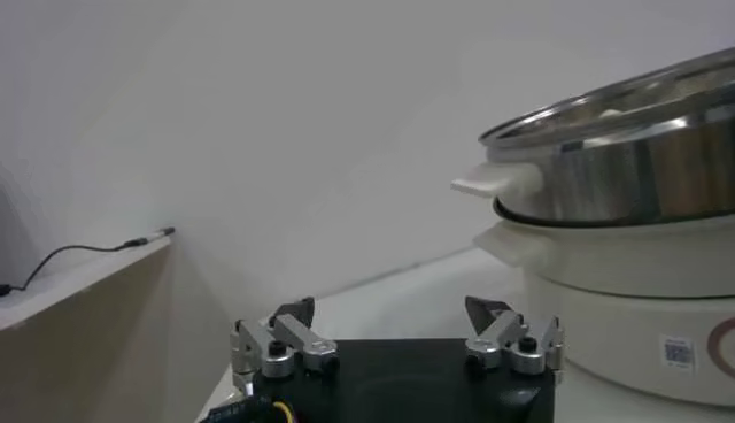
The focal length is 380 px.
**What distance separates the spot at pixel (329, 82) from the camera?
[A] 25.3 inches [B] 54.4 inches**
A

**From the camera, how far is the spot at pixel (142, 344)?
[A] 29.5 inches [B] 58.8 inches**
A

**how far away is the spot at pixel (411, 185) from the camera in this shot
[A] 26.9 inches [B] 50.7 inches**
A

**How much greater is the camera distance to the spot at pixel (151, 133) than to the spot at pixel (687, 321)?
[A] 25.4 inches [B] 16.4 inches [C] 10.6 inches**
B

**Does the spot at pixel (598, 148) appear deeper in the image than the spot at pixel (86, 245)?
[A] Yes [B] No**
B

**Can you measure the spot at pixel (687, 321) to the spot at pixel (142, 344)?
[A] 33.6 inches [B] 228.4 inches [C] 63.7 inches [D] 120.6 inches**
A

